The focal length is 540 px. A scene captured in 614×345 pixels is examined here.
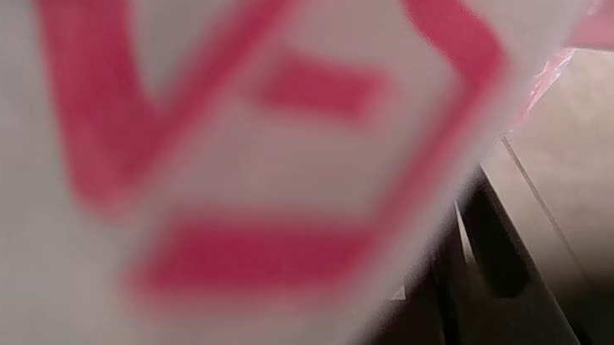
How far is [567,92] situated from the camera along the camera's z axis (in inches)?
14.47

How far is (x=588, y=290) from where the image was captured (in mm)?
529

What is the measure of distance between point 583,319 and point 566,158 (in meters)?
0.153

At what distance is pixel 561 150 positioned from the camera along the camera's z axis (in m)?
0.405

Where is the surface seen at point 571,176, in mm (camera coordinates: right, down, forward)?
(217, 4, 424)

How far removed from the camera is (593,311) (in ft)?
1.525

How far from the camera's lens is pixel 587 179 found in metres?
0.427

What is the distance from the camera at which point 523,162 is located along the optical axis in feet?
1.357

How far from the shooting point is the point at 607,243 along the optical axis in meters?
0.483

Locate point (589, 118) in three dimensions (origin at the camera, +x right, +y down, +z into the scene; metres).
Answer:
(0.212, -0.040, 0.384)

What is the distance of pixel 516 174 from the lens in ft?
1.386

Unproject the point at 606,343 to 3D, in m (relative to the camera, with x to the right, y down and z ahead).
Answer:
(0.244, 0.140, 0.420)

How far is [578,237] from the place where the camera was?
475mm
